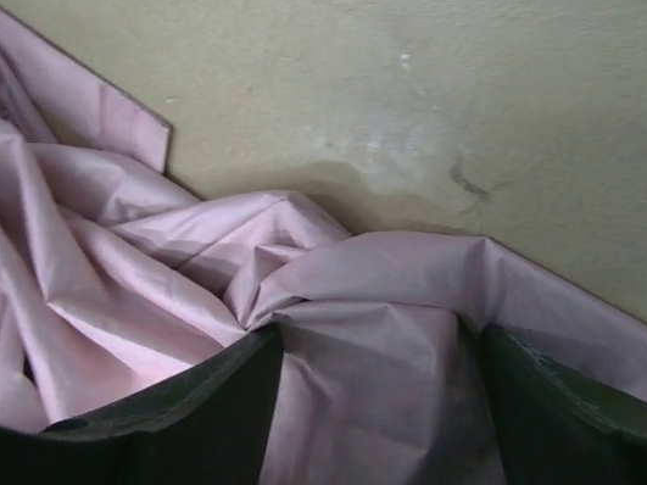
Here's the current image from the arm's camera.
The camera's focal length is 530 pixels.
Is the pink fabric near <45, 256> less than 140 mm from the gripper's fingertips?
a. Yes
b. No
a
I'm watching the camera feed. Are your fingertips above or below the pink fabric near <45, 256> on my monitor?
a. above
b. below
b
